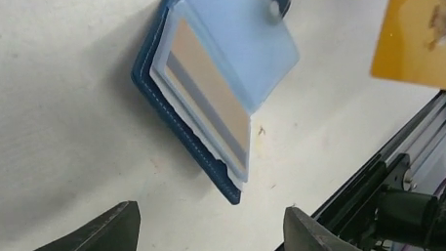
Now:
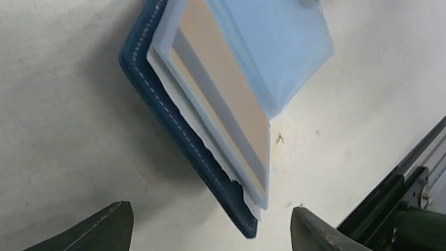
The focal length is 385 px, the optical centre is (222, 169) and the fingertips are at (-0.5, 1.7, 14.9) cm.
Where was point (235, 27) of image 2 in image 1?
[216, 45]
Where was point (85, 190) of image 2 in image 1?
[109, 172]
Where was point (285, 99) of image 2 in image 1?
[262, 98]
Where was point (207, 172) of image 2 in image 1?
[200, 156]
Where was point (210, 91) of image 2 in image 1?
[198, 96]
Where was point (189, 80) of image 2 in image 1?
[181, 89]
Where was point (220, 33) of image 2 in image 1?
[204, 51]
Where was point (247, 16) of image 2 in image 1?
[225, 35]
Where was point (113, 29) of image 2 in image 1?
[125, 53]
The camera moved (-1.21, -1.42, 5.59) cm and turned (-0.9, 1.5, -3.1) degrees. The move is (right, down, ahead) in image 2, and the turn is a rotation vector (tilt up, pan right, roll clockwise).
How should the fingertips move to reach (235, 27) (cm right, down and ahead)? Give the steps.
Same point in image 1: (216, 45)
Lens distortion: small
Without the rotation = (216, 45) rotated by (0.9, -1.5, 3.1) degrees = (213, 38)
Parallax in x = 213 - 235 = -22 px
Pixels from centre = 213 - 222 = -9 px
Depth = (focal length * move right - pixels from centre * move ahead) / parallax = (385 * (-1.21) - (-9) * 5.59) / (-22) = (-465.85 - (-50.31)) / (-22) = -415.54 / (-22) = 18.9 cm
Right of the camera = (x - centre x) * depth / focal length = (235 - 222) * 18.9 / 385 = 0.6 cm
Down from the camera = (y - centre y) * depth / focal length = (27 - 169) * 18.9 / 385 = -7.0 cm
Offset = (right, down, depth) - fingertips = (0.6, -7.0, 18.9) - (-0.5, 1.7, 14.9) = (1.1, -8.7, 4.0) cm
Between the fingers? no
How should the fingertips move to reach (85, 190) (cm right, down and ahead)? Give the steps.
Same point in image 1: (109, 172)
Lens distortion: small
Without the rotation = (109, 172) rotated by (0.9, -1.5, 3.1) degrees = (98, 160)
Parallax in y = 160 - 190 = -30 px
Pixels from centre = 160 - 169 = -9 px
Depth = (focal length * move down - pixels from centre * move ahead) / parallax = (385 * (-1.42) - (-9) * 5.59) / (-30) = (-546.7 - (-50.31)) / (-30) = -496.39 / (-30) = 16.5 cm
Right of the camera = (x - centre x) * depth / focal length = (85 - 222) * 16.5 / 385 = -5.9 cm
Down from the camera = (y - centre y) * depth / focal length = (190 - 169) * 16.5 / 385 = 0.9 cm
Offset = (right, down, depth) - fingertips = (-5.9, 0.9, 16.5) - (-0.5, 1.7, 14.9) = (-5.4, -0.8, 1.6) cm
Between the fingers? no
